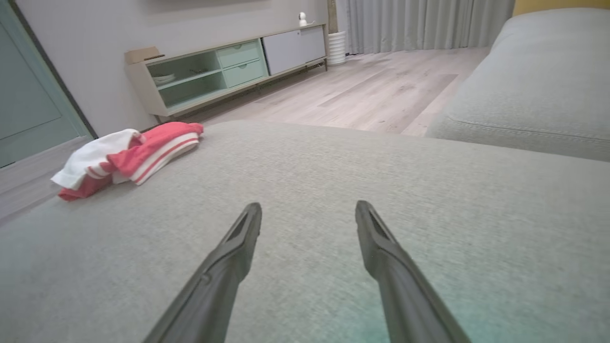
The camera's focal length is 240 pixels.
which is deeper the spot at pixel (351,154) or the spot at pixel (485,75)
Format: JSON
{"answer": "spot at pixel (485,75)"}
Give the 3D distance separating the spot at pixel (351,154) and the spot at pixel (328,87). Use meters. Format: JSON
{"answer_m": 2.080}
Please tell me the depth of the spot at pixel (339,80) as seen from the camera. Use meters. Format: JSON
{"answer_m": 2.320}
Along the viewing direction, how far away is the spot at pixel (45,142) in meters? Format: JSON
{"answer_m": 1.971}
